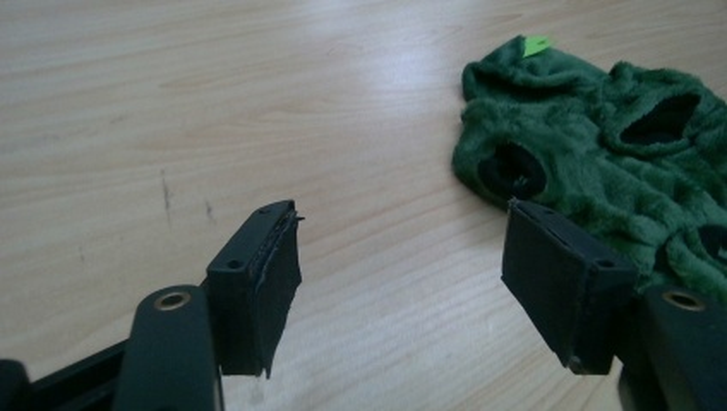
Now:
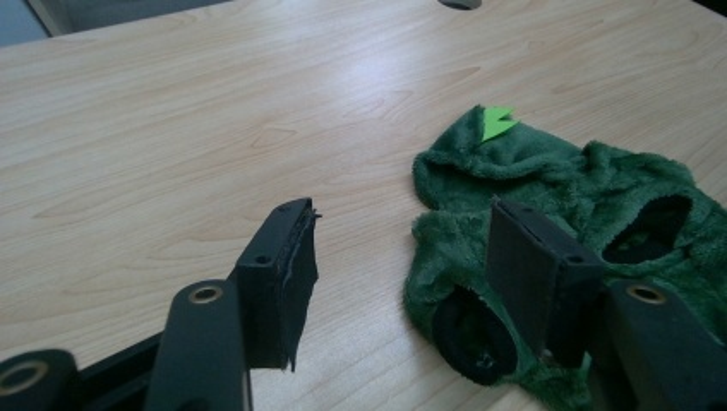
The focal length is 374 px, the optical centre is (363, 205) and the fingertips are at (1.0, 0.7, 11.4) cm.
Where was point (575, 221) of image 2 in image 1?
[598, 119]
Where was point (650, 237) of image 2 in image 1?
[662, 128]
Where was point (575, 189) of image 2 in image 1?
[600, 93]
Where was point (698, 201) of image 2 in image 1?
[705, 96]
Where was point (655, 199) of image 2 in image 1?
[669, 98]
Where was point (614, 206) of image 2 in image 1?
[633, 103]
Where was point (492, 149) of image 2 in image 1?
[531, 64]
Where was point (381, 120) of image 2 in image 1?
[435, 45]
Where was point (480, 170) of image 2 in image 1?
[520, 78]
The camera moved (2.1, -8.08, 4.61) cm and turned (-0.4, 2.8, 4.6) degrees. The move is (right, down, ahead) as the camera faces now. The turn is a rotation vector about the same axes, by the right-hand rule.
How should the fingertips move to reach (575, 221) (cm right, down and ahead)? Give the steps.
Same point in image 1: (598, 119)
Lens distortion: small
Corrected for the turn = (598, 119) rotated by (0.4, -2.8, -4.6) degrees = (566, 101)
Disparity in y = 101 - 221 = -120 px
Pixels from centre = 101 - 205 = -104 px
Depth = (focal length * move down - pixels from centre * move ahead) / disparity = (374 * (-8.08) - (-104) * 4.61) / (-120) = (-3021.92 - (-479.44)) / (-120) = -2542.48 / (-120) = 21.2 cm
Right of the camera = (x - centre x) * depth / focal length = (575 - 363) * 21.2 / 374 = 12.0 cm
Down from the camera = (y - centre y) * depth / focal length = (221 - 205) * 21.2 / 374 = 0.9 cm
From the fingertips = (right, down, depth) - fingertips = (12.0, 0.9, 21.2) - (1.0, 0.7, 11.4) = (11.0, 0.2, 9.8) cm
Would closing now pinch that exact spot? no
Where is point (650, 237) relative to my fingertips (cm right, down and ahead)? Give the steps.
Same point in image 1: (662, 128)
Lens distortion: small
Corrected for the turn = (662, 128) rotated by (0.4, -2.8, -4.6) degrees = (627, 106)
Disparity in y = 106 - 237 = -131 px
Pixels from centre = 106 - 205 = -99 px
Depth = (focal length * move down - pixels from centre * move ahead) / disparity = (374 * (-8.08) - (-99) * 4.61) / (-131) = (-3021.92 - (-456.39)) / (-131) = -2565.53 / (-131) = 19.6 cm
Right of the camera: about 15.3 cm
Down from the camera: about 1.7 cm
From the fingertips = (right, down, depth) - fingertips = (15.3, 1.7, 19.6) - (1.0, 0.7, 11.4) = (14.3, 1.0, 8.2) cm
Would closing now pinch that exact spot? no
